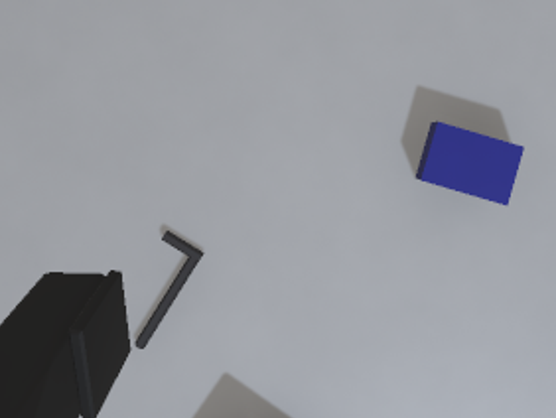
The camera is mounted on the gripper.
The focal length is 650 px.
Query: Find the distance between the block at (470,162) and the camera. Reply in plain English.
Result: The distance between the lens and the block at (470,162) is 38.7 centimetres.
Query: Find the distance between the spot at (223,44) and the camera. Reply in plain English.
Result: The distance between the lens and the spot at (223,44) is 41.6 centimetres.
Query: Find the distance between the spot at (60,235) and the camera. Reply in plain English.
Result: The distance between the lens and the spot at (60,235) is 43.8 centimetres.
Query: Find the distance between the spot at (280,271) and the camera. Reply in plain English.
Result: The distance between the lens and the spot at (280,271) is 42.9 centimetres.
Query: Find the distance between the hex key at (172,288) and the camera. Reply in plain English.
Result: The distance between the lens and the hex key at (172,288) is 42.9 centimetres.
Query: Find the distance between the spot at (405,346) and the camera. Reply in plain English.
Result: The distance between the lens and the spot at (405,346) is 42.8 centimetres.
